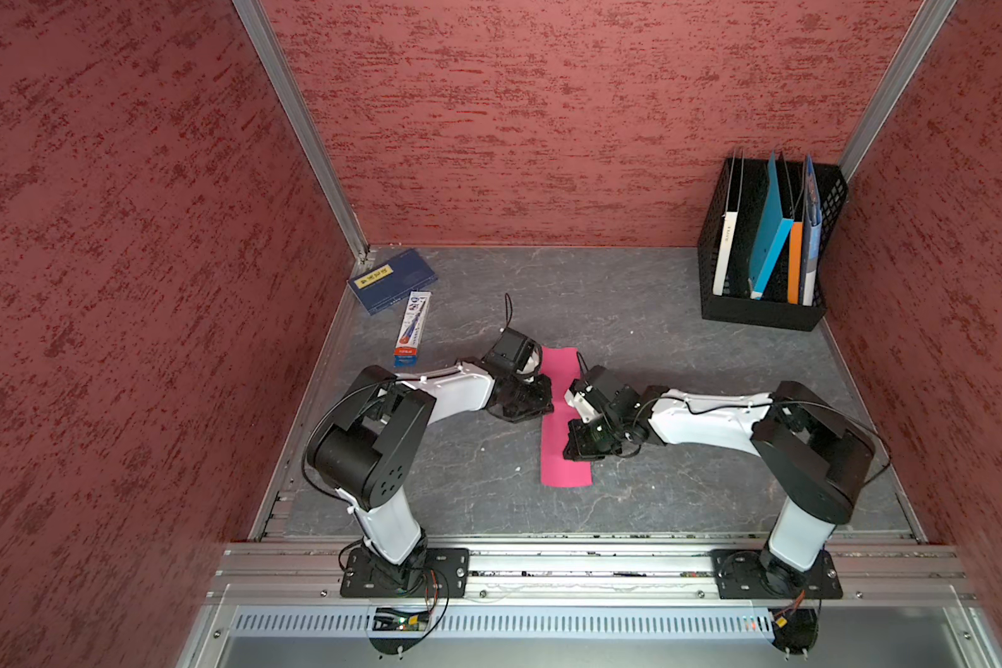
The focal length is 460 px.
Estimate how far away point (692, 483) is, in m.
0.855
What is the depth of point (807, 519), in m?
0.545
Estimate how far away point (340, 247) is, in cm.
118.5
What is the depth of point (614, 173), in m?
1.077
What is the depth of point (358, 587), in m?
0.739
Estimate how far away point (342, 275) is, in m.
1.194
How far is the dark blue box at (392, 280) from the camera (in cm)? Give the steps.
Real size ≈ 19.1 cm
Edges: (358, 298), (427, 262)
Size in pixels = √((427 - 358)² + (298 - 262)²) = 78 px
Depth = focal length × real size / size in pixels = 460 × 19.1 / 78 = 112.6 cm
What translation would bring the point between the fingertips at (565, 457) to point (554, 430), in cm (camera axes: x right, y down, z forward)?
-2.1, -4.6, 1.6
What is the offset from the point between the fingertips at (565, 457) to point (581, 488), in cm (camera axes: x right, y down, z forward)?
3.0, 4.7, -3.0
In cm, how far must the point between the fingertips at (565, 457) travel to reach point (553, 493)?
6.7
